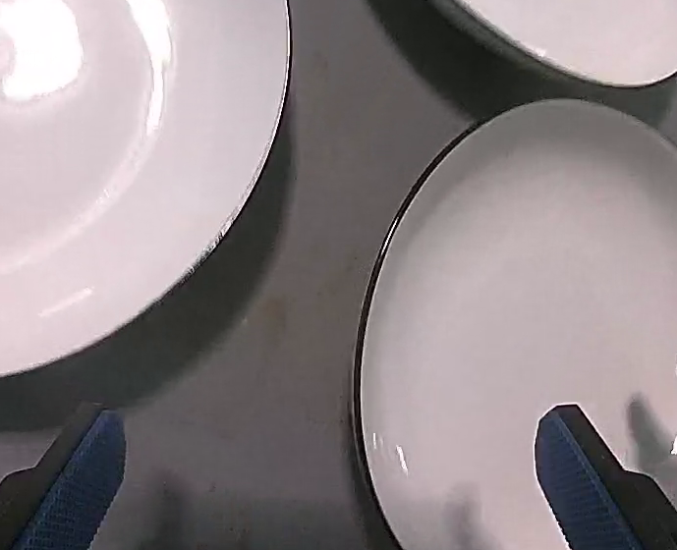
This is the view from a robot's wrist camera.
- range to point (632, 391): 8 inches
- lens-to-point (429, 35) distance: 7 inches
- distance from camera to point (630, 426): 8 inches
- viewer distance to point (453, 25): 8 inches
